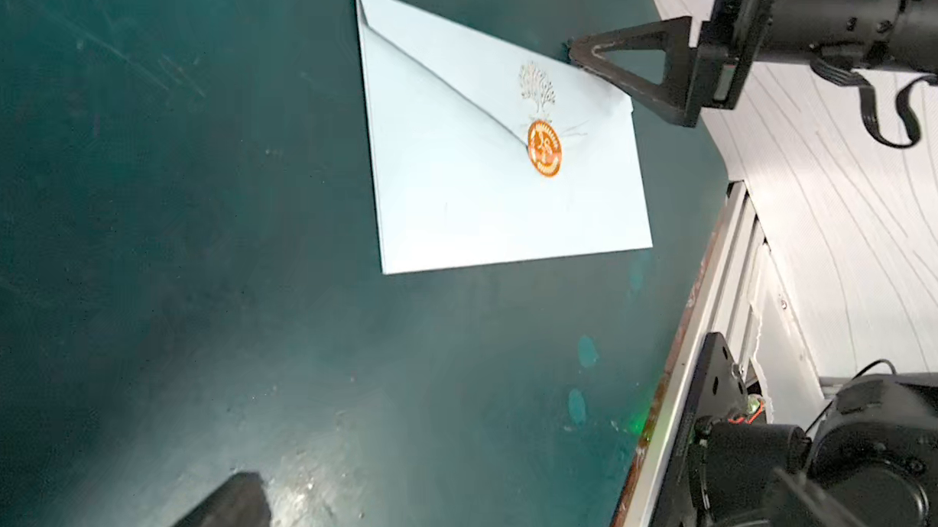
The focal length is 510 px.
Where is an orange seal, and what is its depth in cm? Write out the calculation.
Pixel: (544, 148)
Opposite edges: (544, 120), (544, 176)
Span in pixels = 176 - 120 = 56 px
Actual span ≈ 3.0 cm
Depth = focal length * actual span / span in pixels = 510 * 3.0 / 56 = 27.3 cm
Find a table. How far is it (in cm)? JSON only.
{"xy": [112, 89], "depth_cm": 13.6}
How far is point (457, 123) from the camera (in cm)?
23.4
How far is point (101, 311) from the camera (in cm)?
12.6
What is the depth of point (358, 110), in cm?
19.5
